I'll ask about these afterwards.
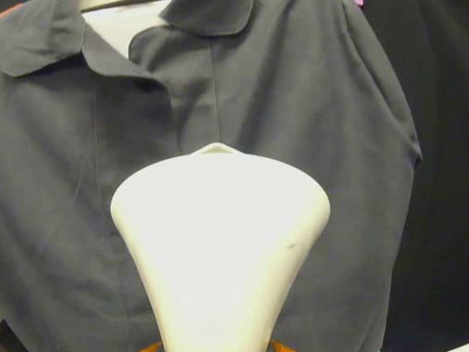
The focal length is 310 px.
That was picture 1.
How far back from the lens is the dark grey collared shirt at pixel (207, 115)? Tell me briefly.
24.6 centimetres, roughly.

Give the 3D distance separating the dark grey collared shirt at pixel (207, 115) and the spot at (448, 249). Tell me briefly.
About 115.4 centimetres.

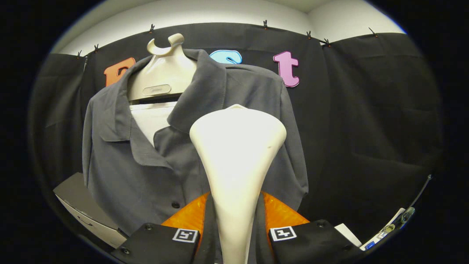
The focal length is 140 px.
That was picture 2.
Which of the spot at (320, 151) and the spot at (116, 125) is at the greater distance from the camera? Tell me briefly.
Farther: the spot at (320, 151)

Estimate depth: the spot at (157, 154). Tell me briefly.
Approximately 19.3 centimetres.

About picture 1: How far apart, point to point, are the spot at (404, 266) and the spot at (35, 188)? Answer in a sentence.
It comes to 130.5 centimetres.

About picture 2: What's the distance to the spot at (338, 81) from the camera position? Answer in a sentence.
Its depth is about 85.5 centimetres.

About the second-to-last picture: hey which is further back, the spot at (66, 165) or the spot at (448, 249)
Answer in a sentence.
The farther one is the spot at (448, 249).

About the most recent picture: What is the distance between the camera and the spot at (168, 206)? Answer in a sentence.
Its depth is about 21.0 centimetres.

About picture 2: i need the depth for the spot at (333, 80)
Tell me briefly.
About 89.9 centimetres.

